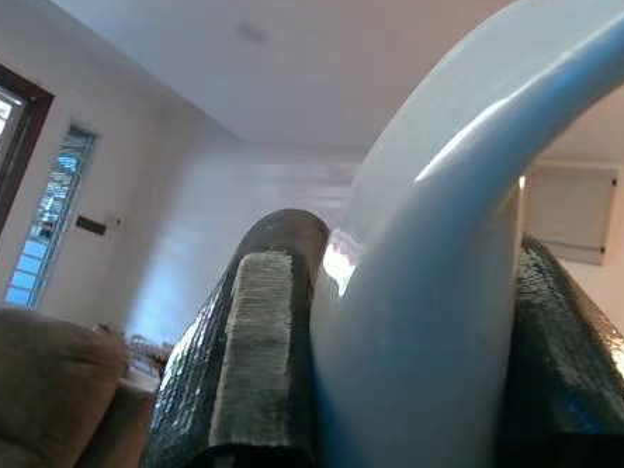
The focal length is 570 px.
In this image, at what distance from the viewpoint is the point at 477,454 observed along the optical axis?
0.06 meters

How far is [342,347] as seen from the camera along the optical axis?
0.06 metres

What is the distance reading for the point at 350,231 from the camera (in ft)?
0.19

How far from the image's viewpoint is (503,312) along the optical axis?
5.9 centimetres

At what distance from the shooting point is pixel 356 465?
0.197ft

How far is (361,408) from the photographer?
0.06 m

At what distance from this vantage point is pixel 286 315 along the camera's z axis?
0.201 ft

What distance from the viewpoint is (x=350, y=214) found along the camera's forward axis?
59 mm

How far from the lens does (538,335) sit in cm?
5.6
